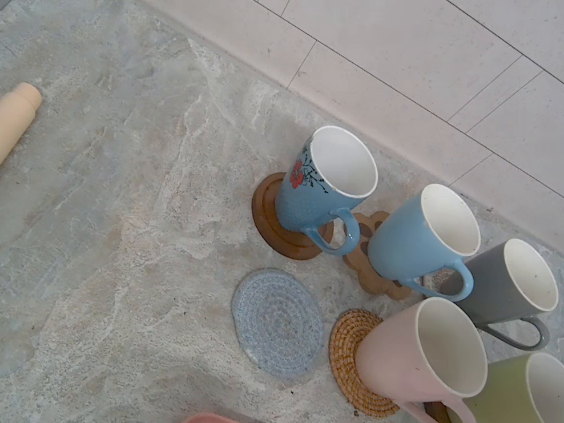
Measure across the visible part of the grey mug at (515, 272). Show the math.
True size ≈ 9.6 cm
Edge pixels: (499, 323), (525, 242)
Apparent size = √((525 − 499)² + (323 − 242)²) = 85 px
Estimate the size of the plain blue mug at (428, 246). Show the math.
True size ≈ 11.7 cm
Edge pixels: (411, 287), (452, 191)
Apparent size = √((452 − 411)² + (287 − 191)²) = 104 px
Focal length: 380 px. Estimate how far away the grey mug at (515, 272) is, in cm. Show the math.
Distance from the camera = focal length × true size ÷ apparent size = 380 × 9.6 ÷ 85 = 42.9 cm
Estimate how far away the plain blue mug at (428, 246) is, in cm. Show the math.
Distance from the camera = focal length × true size ÷ apparent size = 380 × 11.7 ÷ 104 = 42.8 cm
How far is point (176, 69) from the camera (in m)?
0.515
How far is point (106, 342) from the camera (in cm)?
33.5
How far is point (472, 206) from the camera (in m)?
0.657
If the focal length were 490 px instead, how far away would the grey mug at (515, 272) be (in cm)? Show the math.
Distance from the camera = focal length × true size ÷ apparent size = 490 × 9.6 ÷ 85 = 55.3 cm
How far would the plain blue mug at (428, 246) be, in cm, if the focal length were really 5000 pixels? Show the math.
Distance from the camera = focal length × true size ÷ apparent size = 5000 × 11.7 ÷ 104 = 562.5 cm
